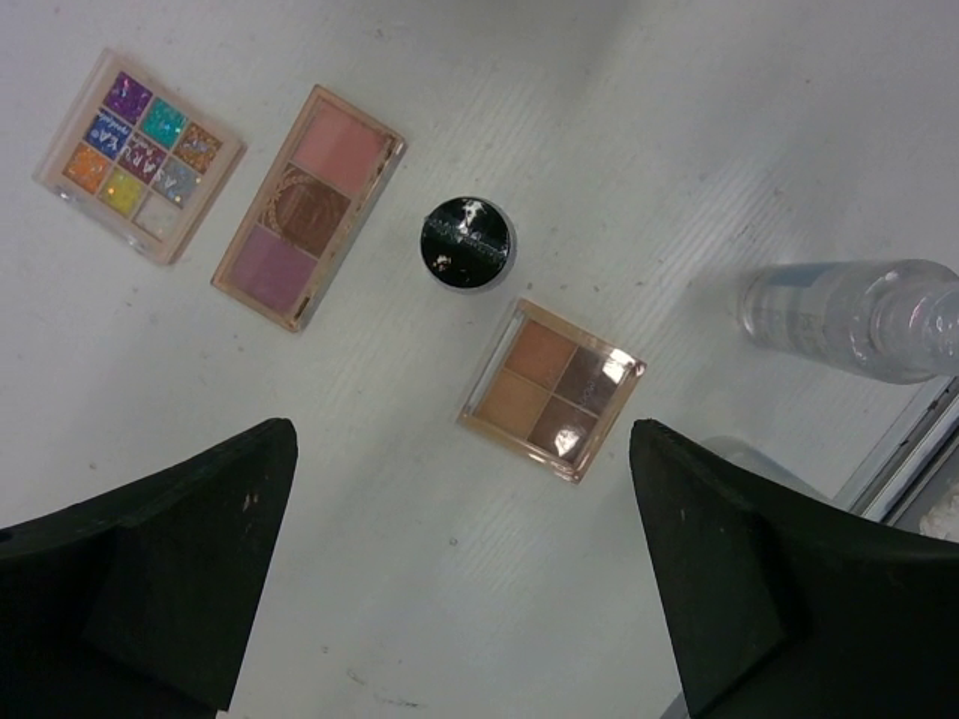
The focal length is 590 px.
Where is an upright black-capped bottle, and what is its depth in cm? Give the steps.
Position in the image: (468, 241)
Edge pixels: (420, 243), (514, 243)
Apparent size = 514 - 420 = 94 px
True size ≈ 3.1 cm
Depth = focal length * true size / apparent size = 590 * 3.1 / 94 = 19.5 cm
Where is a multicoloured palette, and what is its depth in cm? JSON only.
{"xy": [138, 155], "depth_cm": 27.1}
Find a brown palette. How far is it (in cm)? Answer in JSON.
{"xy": [552, 388], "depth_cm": 27.9}
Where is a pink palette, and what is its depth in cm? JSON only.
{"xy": [309, 207], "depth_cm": 26.9}
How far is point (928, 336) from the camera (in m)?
0.17
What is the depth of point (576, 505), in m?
0.29
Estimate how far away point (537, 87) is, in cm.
26.6
